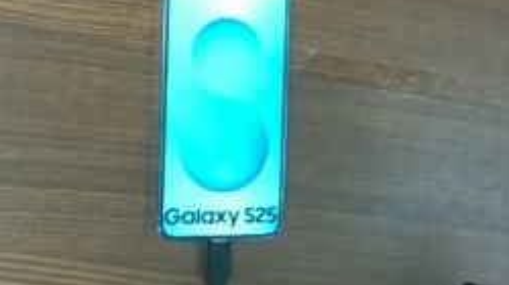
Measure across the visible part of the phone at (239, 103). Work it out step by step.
Actual size ≈ 6.8 cm
Opposite edges: (164, 102), (286, 105)
Size in the image = √((286 - 164)² + (105 - 102)²) = 122 px
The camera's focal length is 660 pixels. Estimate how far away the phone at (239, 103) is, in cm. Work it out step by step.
Depth = focal length · actual size / size in the image = 660 · 6.8 / 122 = 36.8 cm
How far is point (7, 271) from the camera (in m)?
0.341
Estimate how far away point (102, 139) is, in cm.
35.1
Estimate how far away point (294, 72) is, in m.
0.375
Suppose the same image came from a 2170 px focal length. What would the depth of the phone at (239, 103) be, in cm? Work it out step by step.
Depth = focal length · actual size / size in the image = 2170 · 6.8 / 122 = 121.0 cm
